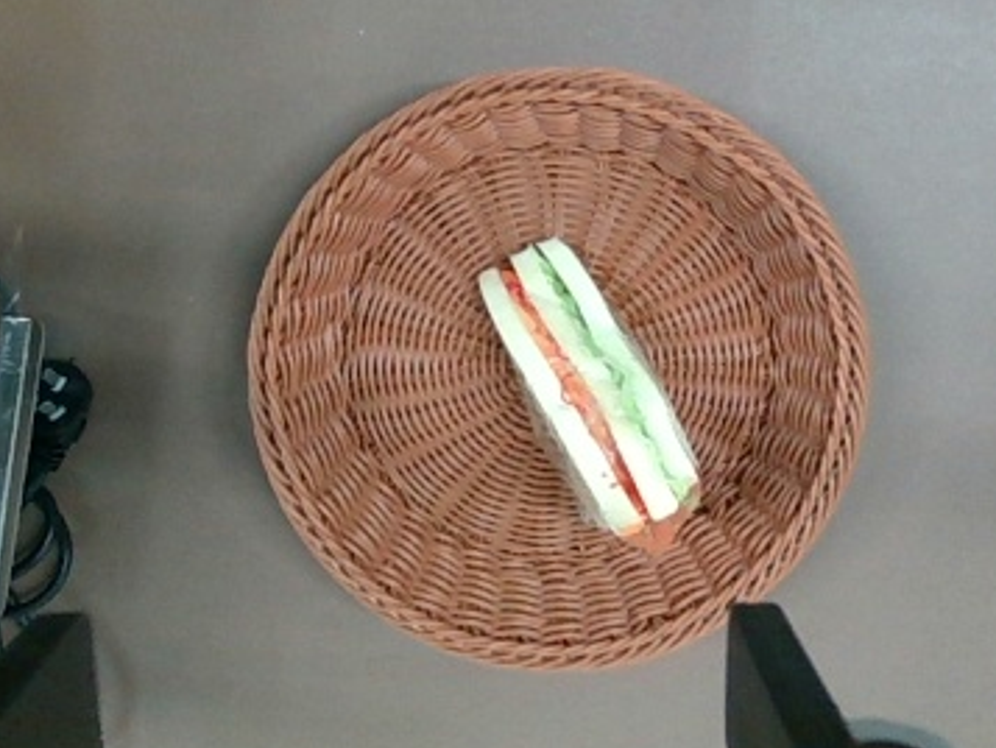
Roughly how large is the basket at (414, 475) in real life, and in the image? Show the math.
Real size ≈ 28.9 cm
Opposite edges: (252, 369), (866, 369)
Size in pixels = 866 − 252 = 614 px
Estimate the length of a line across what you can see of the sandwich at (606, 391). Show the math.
Real size ≈ 5.3 cm
Opposite edges: (542, 426), (648, 370)
Size in pixels = √((648 − 542)² + (426 − 370)²) = 120 px
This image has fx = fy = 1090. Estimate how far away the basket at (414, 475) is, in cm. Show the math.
Distance = focal length × real size / size in pixels = 1090 × 28.9 / 614 = 51.3 cm
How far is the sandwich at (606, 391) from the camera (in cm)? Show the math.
Distance = focal length × real size / size in pixels = 1090 × 5.3 / 120 = 48.1 cm
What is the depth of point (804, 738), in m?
0.114
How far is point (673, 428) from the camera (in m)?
0.462
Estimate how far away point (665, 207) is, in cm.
54.1
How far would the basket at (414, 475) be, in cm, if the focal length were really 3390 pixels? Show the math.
Distance = focal length × real size / size in pixels = 3390 × 28.9 / 614 = 159.6 cm
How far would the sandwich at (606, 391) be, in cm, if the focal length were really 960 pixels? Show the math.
Distance = focal length × real size / size in pixels = 960 × 5.3 / 120 = 42.4 cm
